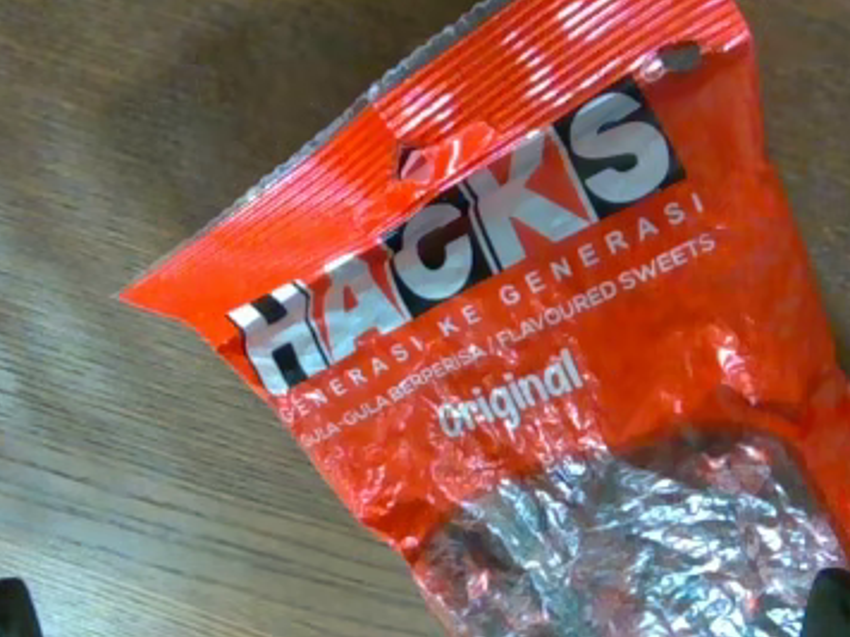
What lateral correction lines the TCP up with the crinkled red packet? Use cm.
right: 1.4 cm
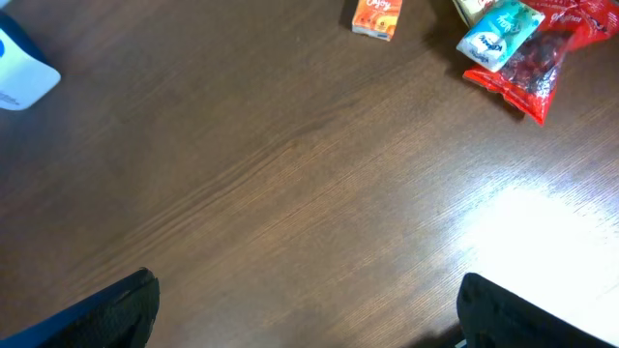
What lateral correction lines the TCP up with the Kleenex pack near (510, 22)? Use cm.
right: 22.5 cm
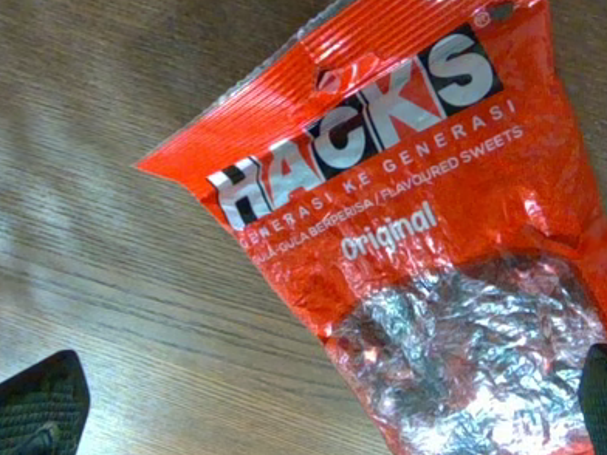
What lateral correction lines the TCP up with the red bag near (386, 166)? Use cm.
right: 1.4 cm
